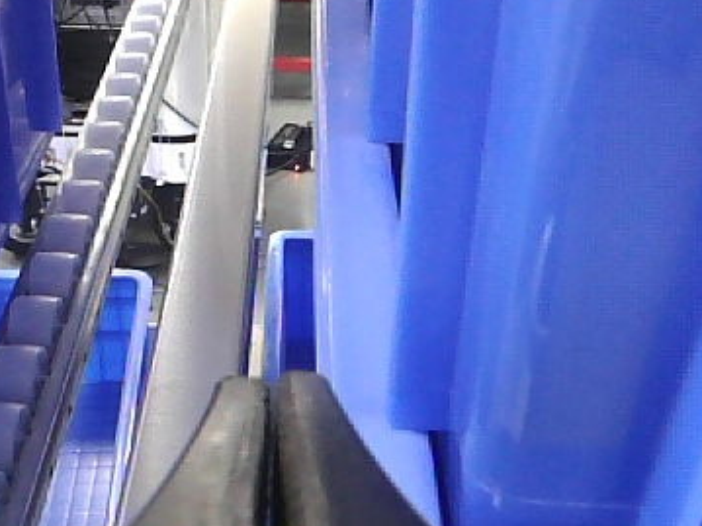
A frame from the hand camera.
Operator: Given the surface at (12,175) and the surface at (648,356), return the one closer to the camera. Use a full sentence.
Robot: Depth-wise, of the surface at (12,175) and the surface at (648,356), the nearer is the surface at (648,356).
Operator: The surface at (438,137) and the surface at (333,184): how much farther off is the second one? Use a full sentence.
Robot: Along the optical axis, the surface at (333,184) is offset behind the surface at (438,137) by 9.8 cm.
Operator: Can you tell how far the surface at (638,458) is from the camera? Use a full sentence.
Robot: From the viewpoint of this photo, the surface at (638,458) is 14.8 cm away.
